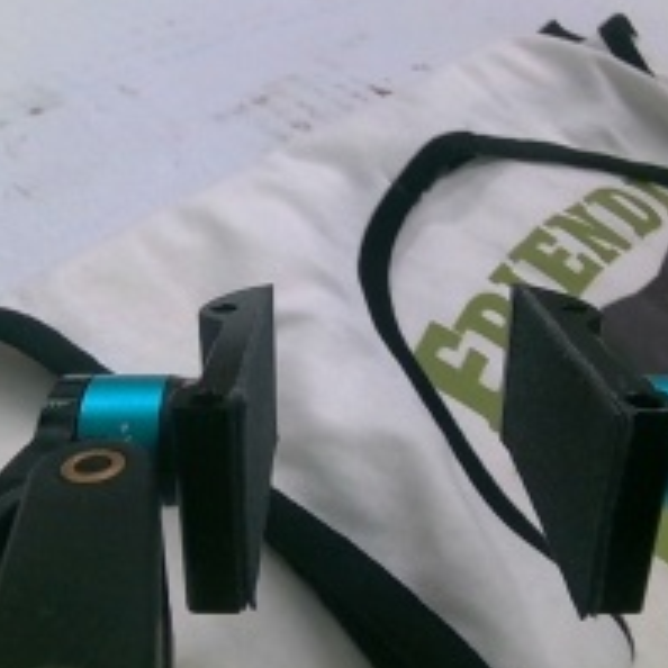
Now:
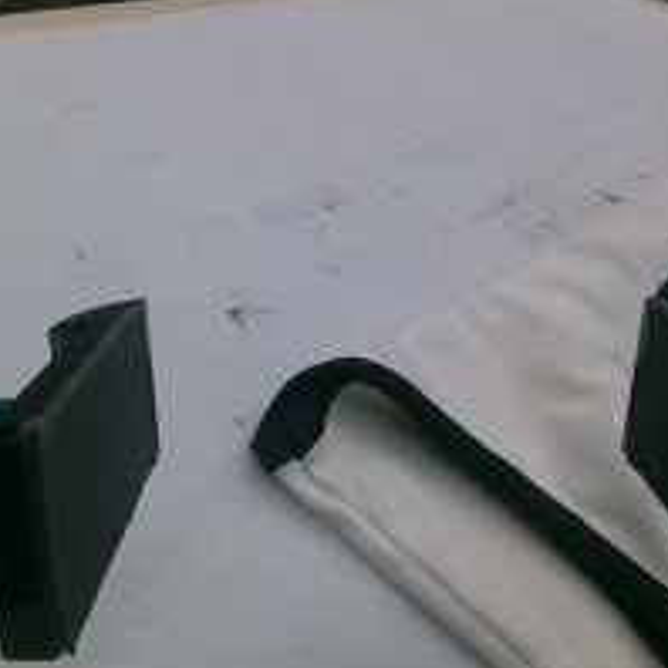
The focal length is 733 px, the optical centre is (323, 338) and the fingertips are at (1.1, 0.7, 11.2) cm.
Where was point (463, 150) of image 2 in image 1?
[219, 39]
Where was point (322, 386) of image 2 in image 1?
out of view
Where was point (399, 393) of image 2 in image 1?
[40, 347]
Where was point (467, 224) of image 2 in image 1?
[207, 127]
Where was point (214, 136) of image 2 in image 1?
out of view
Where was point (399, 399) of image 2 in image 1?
[39, 356]
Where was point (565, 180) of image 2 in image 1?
[332, 72]
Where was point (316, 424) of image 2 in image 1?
out of view
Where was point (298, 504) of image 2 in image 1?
out of view
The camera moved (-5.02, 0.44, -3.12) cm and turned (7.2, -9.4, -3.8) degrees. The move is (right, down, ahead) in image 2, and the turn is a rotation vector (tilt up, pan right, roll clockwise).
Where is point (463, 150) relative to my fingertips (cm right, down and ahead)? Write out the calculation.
Same point in image 1: (219, 39)
Lens distortion: small
Corrected for the turn = (219, 39) rotated by (-7.2, 9.4, 3.8) degrees = (358, 142)
Shift in x = 358 − 463 = -105 px
Pixels from centre = 358 − 323 = 35 px
Depth = (focal length × move right − pixels from centre × move ahead) / shift = (733 × (-5.02) − 35 × (-3.12)) / (-105) = (-3679.66 − (-109.2)) / (-105) = -3570.46 / (-105) = 34.0 cm
Right of the camera = (x − centre x) × depth / focal length = (463 − 323) × 34.0 / 733 = 6.5 cm
Down from the camera = (y − centre y) × depth / focal length = (150 − 338) × 34.0 / 733 = -8.7 cm
From the fingertips = (right, down, depth) − fingertips = (6.5, -8.7, 34.0) − (1.1, 0.7, 11.2) = (5.4, -9.4, 22.8) cm
Would the fingertips close on that exact spot? no
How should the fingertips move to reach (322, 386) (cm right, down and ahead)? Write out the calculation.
Same point in image 1: out of view, so can't triangulate
Depth by eye ≈ 18.9 cm
Right of the camera = (x − centre x) × depth / focal length = (322 − 323) × 18.9 / 733 = 0.0 cm
Down from the camera = (y − centre y) × depth / focal length = (386 − 338) × 18.9 / 733 = 1.2 cm
From the fingertips = (right, down, depth) − fingertips = (0.0, 1.2, 18.9) − (1.1, 0.7, 11.2) = (-1.1, 0.5, 7.7) cm
Would the fingertips close on that exact spot? no
